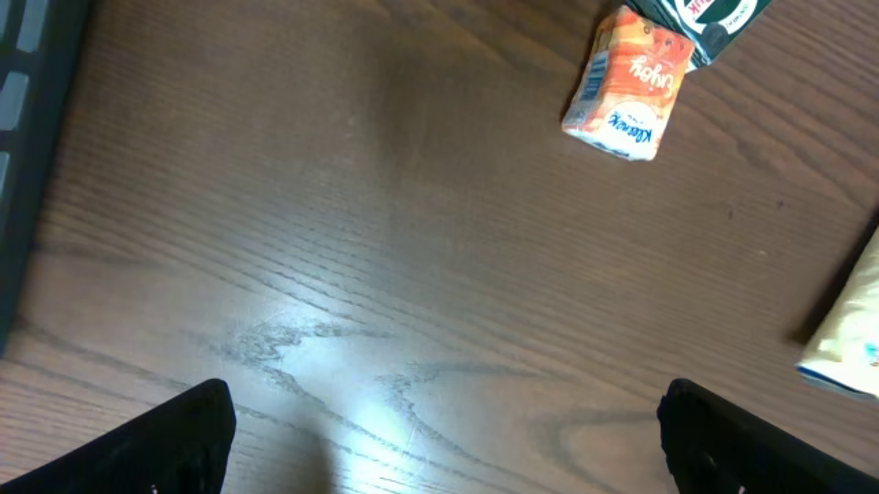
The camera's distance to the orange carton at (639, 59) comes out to 24.8 cm.
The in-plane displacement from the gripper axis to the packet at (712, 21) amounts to 15.6 cm to the right and 7.8 cm up.
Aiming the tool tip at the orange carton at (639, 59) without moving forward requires 11.1 cm to the right and 5.8 cm up.
